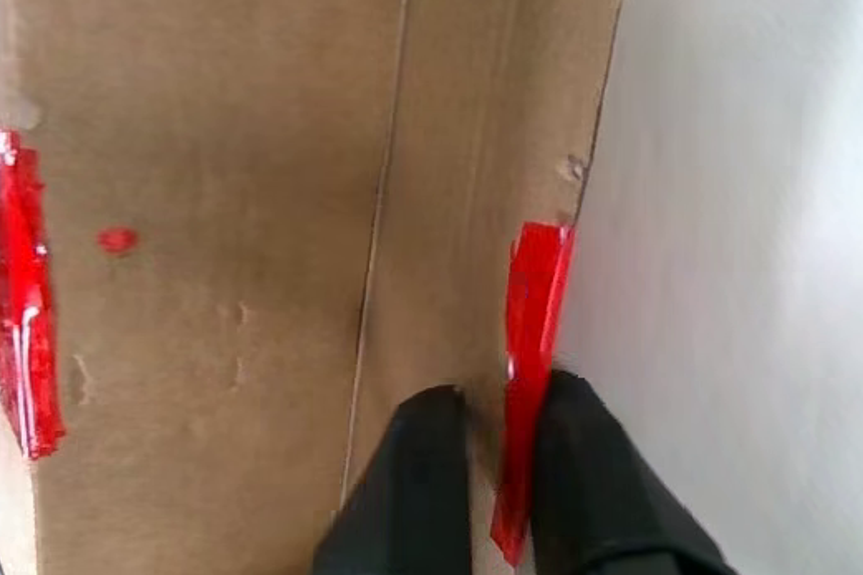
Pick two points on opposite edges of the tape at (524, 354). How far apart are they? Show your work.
True span ≈ 4.5 cm
Edge pixels: (495, 540), (546, 223)
Span in the image = sqrt((546 - 495)^2 + (540 - 223)^2) = 321 px
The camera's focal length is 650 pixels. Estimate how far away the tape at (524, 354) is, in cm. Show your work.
Depth = focal length * true span / span in the image = 650 * 4.5 / 321 = 9.1 cm
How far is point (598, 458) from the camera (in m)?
0.07
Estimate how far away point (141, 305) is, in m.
0.09
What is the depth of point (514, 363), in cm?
8.4
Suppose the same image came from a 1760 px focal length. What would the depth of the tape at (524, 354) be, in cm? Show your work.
Depth = focal length * true span / span in the image = 1760 * 4.5 / 321 = 24.7 cm
